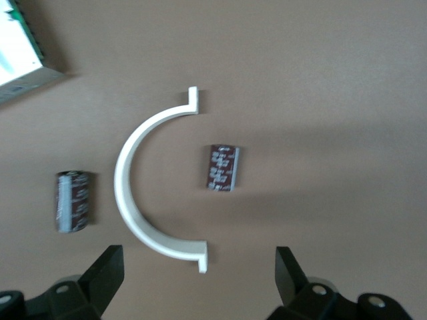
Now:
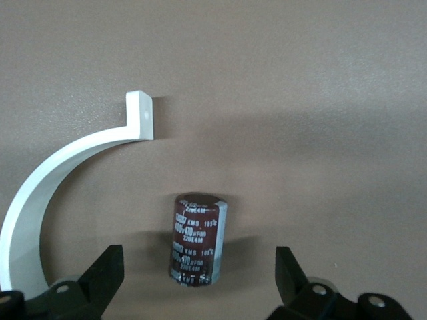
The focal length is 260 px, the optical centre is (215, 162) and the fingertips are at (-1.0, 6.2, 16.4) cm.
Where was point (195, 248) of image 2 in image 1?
[223, 169]
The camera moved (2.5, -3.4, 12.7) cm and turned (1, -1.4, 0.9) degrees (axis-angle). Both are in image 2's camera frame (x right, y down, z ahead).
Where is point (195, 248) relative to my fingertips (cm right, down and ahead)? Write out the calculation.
In image 1: (223, 169)
Lens distortion: small
Corrected for the turn = (223, 169) rotated by (-1, 1.4, -0.9) degrees = (230, 173)
Shift in y = 173 - 248 = -75 px
Pixels from centre = 173 - 162 = 11 px
Depth = (focal length * move down - pixels from centre * move ahead) / shift = (260 * (-3.4) - 11 * 12.7) / (-75) = (-884 - 139.7) / (-75) = -1023.7 / (-75) = 13.6 cm
Right of the camera = (x - centre x) * depth / focal length = (195 - 215) * 13.6 / 260 = -1.0 cm
Down from the camera = (y - centre y) * depth / focal length = (248 - 162) * 13.6 / 260 = 4.5 cm
Offset = (right, down, depth) - fingertips = (-1.0, 4.5, 13.6) - (-1.0, 6.2, 16.4) = (0.0, -1.7, -2.8) cm
Between the fingers? no
